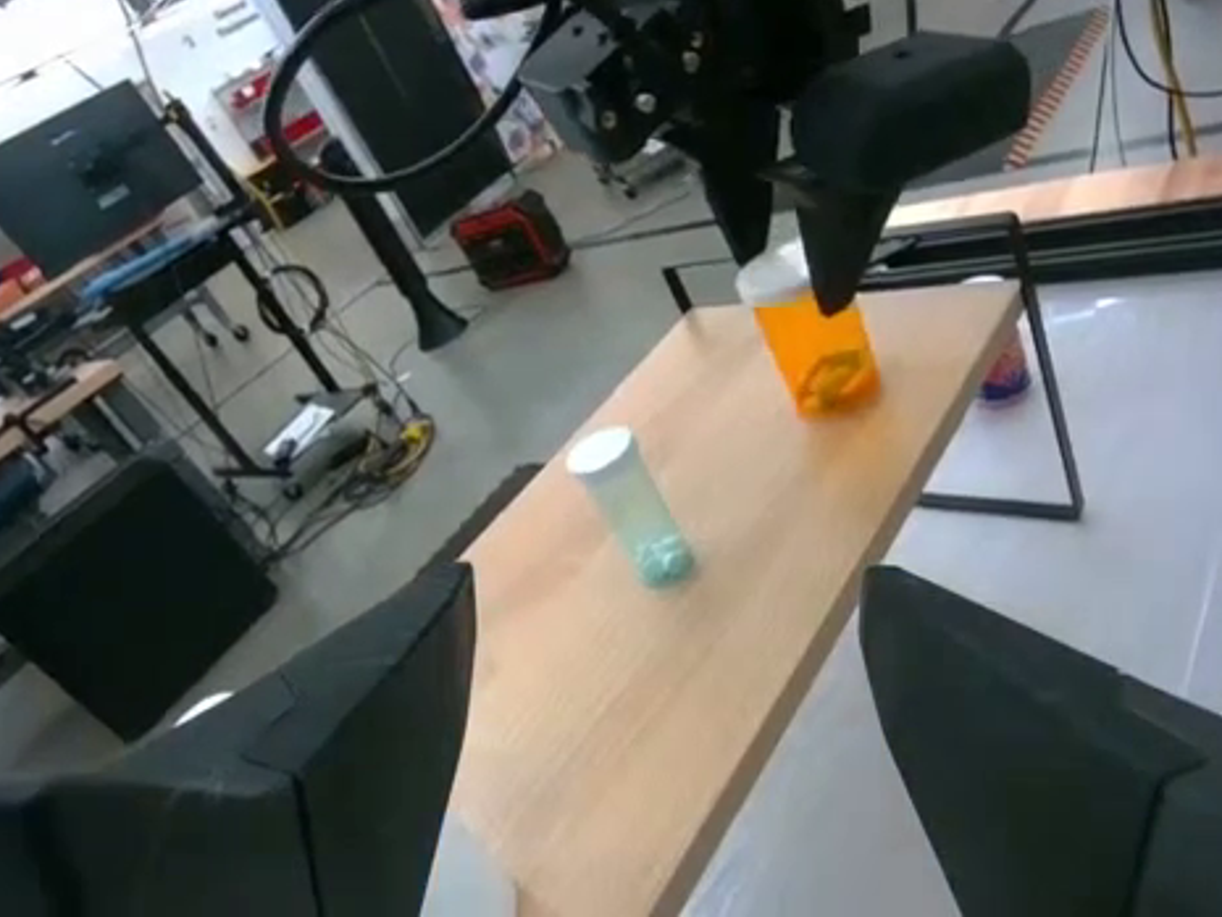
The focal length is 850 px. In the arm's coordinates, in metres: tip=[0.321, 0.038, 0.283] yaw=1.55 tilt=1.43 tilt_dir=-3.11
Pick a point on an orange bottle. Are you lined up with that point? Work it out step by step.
Orange bottle: pixel (823, 353)
Going straight down, the gripper lands: below the picture
Offset right in the picture ≈ 0.055 m
Offset up in the picture ≈ 0.249 m
Picture right, in the arm's axes = (cos(yaw), sin(yaw)) = (cos(1.55), sin(1.55)) = (0.021, 1.000)
Picture up, in the arm's axes = (-sin(yaw), cos(yaw)) = (-1.000, 0.021)
Move = offset right × picture right + offset up × picture up = 0.055 × (0.021, 1.000) + 0.249 × (-1.000, 0.021) = (-0.248, 0.060) m
Target = tip + move = (0.321, 0.038) + (-0.248, 0.060) = (0.073, 0.098) m
Length of the move = √((-0.248)² + 0.060²) = 0.255 m
Lined up (within 0.02 m)? 0.255 ≥ 0.02, so no
